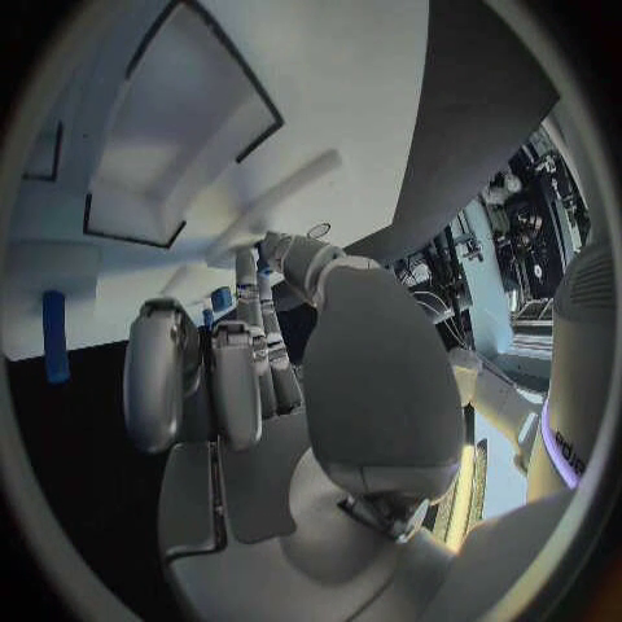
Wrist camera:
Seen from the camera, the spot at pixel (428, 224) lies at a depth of 28.2 centimetres.
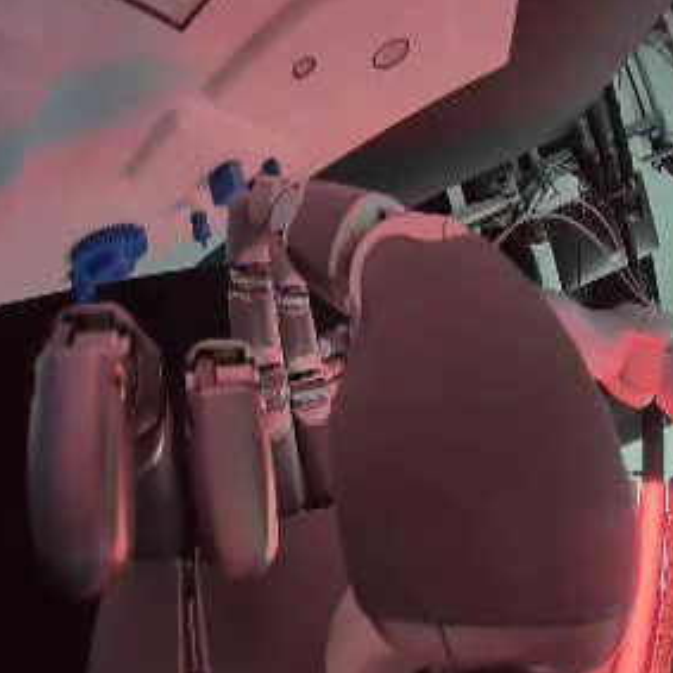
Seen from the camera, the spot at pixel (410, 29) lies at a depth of 13.5 centimetres.
